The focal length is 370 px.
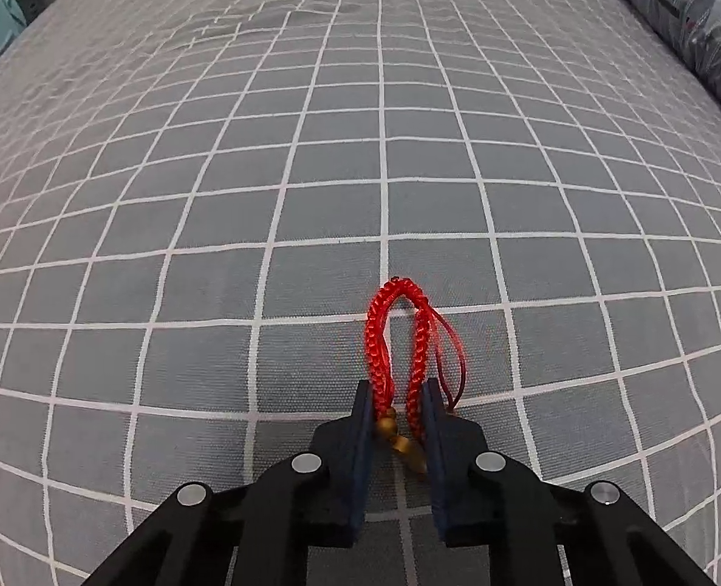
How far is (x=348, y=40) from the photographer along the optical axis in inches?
11.26

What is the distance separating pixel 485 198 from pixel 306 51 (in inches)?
8.63

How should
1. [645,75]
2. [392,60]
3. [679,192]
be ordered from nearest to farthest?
[679,192] < [392,60] < [645,75]

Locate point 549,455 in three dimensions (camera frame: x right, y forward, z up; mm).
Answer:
(66, 112, -58)

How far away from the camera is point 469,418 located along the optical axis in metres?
0.12

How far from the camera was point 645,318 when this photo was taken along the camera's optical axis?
14.0cm

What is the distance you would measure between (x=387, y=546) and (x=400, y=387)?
5.5cm

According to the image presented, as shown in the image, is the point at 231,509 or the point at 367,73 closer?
the point at 231,509

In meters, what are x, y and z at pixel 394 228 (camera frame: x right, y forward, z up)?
(0.015, 0.164, 0.029)

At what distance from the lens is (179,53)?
29.2 centimetres

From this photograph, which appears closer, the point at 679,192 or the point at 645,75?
the point at 679,192

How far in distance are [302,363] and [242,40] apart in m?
0.33

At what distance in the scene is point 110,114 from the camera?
0.24 metres

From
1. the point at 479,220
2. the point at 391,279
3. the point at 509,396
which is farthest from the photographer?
the point at 479,220

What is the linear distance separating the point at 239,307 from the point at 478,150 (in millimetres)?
154

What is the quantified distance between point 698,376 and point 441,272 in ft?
0.47

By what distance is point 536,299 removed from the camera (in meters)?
0.14

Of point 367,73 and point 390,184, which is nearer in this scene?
point 390,184

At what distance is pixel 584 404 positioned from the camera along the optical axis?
12.1 centimetres

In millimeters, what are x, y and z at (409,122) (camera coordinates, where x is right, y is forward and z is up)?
(28, 211, 105)

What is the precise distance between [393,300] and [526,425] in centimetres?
6.8

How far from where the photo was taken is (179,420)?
119 mm

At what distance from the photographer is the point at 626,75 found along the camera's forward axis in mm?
309
